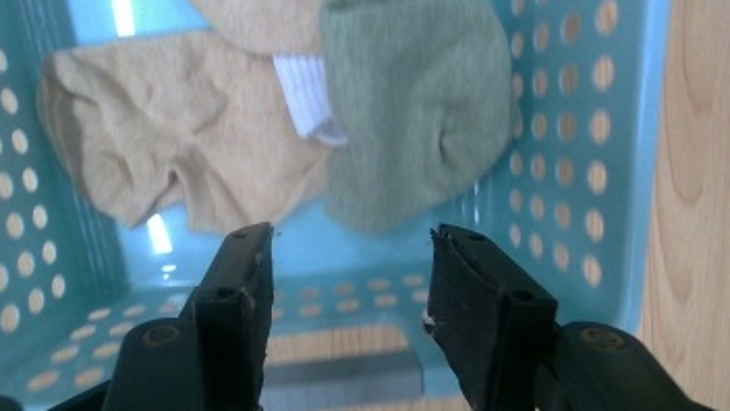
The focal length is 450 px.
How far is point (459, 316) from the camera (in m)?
0.091
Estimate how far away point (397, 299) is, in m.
0.182
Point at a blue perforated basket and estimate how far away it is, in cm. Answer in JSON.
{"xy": [30, 281], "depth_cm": 17.1}
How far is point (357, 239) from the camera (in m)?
0.207
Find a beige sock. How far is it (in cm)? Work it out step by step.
Pixel: (166, 121)
Edge pixels: (173, 36), (196, 229)
Size in pixels = √((196 − 173)² + (229 − 36)²) = 194 px
Actual size ≈ 7.9 cm
Distance from the camera = focal length × actual size / size in pixels = 450 × 7.9 / 194 = 18.3 cm
